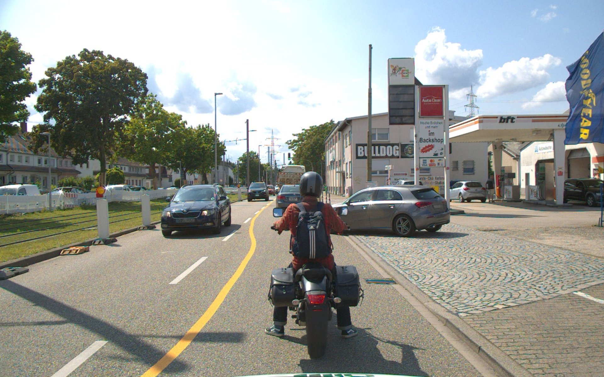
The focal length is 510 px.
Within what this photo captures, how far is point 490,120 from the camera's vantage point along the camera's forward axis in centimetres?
2861

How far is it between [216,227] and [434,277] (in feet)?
30.4

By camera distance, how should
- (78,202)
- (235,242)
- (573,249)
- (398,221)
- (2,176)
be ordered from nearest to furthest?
(573,249) → (235,242) → (398,221) → (78,202) → (2,176)

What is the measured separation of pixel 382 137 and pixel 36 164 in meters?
45.9

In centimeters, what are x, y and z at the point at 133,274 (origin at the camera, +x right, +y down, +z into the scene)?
(-305, 150, 894)

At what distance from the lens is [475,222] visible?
1833cm

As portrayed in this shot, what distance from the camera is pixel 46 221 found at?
24191mm

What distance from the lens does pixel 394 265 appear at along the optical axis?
966 cm

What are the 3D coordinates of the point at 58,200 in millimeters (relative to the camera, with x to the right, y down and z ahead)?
(-15794, 898, 32300)

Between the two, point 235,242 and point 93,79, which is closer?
point 235,242

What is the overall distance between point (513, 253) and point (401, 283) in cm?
342

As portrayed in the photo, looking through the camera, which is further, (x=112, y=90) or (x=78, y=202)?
(x=112, y=90)

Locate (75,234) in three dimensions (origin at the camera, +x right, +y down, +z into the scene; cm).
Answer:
(-760, 154, 1672)

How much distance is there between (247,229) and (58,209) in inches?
790

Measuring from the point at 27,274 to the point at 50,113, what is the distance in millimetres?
33640

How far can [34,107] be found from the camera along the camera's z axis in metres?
39.7

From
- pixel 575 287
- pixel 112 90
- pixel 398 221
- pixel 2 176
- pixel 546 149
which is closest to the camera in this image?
pixel 575 287

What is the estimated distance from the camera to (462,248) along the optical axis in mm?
11286

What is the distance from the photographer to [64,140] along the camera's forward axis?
3728 cm

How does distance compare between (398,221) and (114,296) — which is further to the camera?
(398,221)

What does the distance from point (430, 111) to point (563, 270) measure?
18019 millimetres

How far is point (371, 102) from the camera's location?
3694 cm

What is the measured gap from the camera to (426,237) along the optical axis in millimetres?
14020
